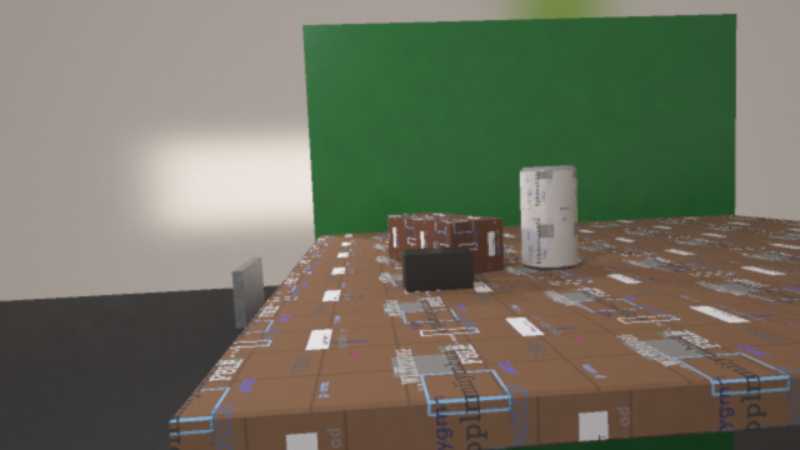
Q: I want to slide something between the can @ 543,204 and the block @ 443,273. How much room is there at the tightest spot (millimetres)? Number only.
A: 98
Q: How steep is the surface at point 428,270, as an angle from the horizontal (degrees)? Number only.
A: 90
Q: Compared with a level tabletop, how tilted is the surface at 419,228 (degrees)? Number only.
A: 90
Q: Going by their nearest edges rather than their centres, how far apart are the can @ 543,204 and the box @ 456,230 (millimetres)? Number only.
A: 27
